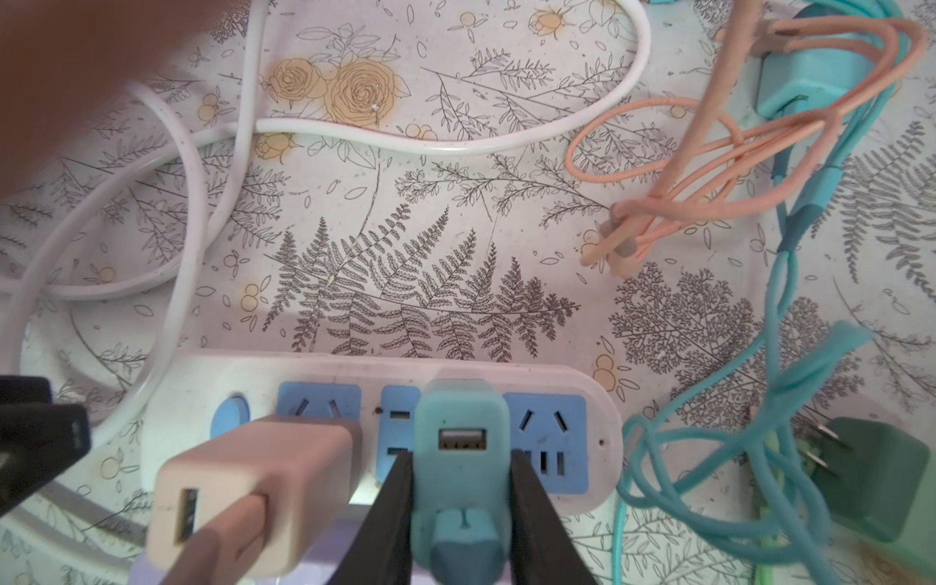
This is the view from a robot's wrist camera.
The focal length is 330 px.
Would the white power strip located at x=325, y=374 be left of centre in a horizontally flipped copy of this image?
No
To place a cup beside the teal plug located at x=461, y=457 on the side away from the pink plug located at x=242, y=486, should it go right or left of the teal plug located at x=461, y=457 in the image?
Right
Would a small pan to the left move the pink plug located at x=242, y=486 closer to the edge of the picture?
No
If a sonar at the camera pinged, whose echo would come back first, the white power strip located at x=325, y=374 or the teal plug located at x=461, y=457?
The teal plug
Assuming they are the same real size, which would fill less of this camera's frame, the pink plug located at x=242, y=486 or the white power strip located at x=325, y=374?
The white power strip
